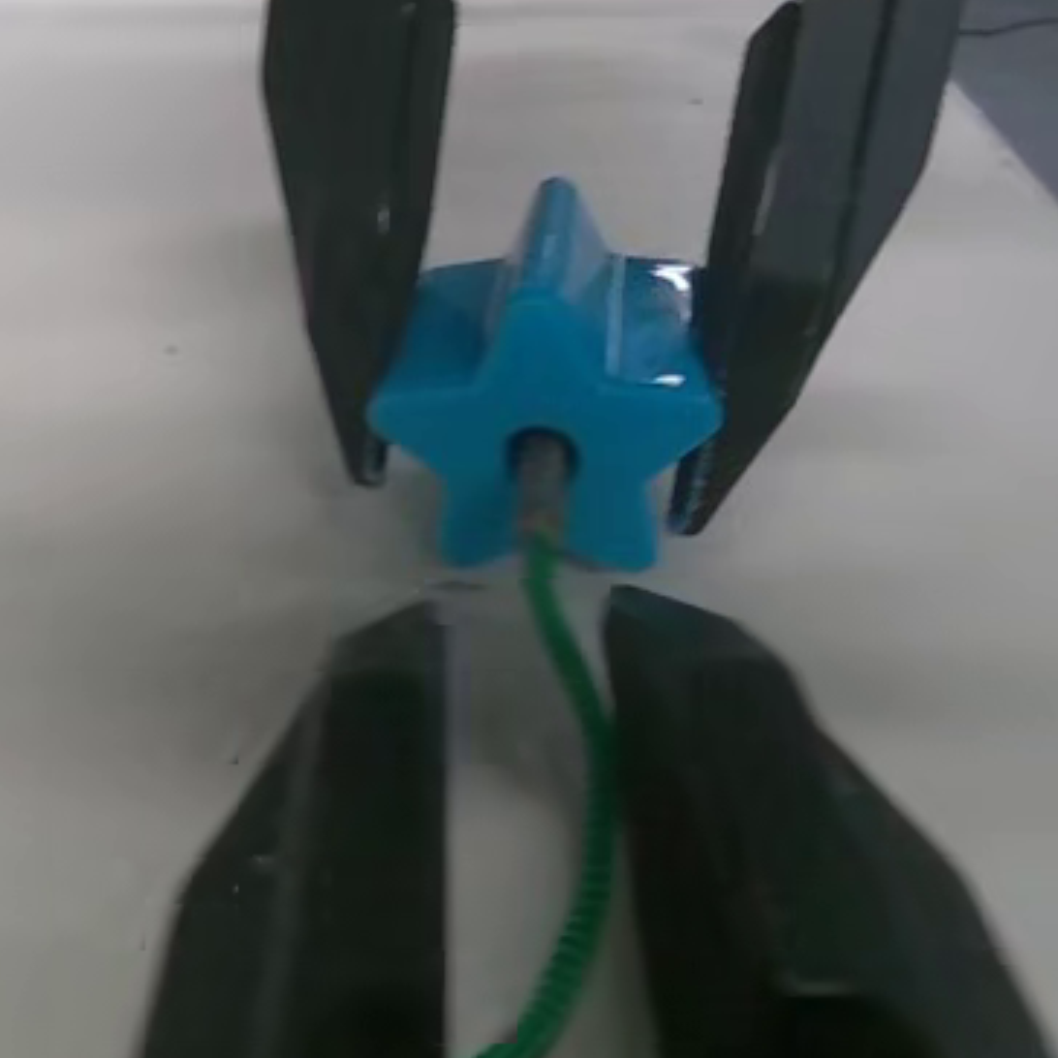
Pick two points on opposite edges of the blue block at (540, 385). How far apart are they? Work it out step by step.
True span ≈ 3.0 cm
Edge pixels: (410, 323), (680, 452)
Span in the image = √((680 − 410)² + (452 − 323)²) = 299 px
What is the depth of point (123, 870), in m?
0.10
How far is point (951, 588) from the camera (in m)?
0.12
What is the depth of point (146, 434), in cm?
14.0
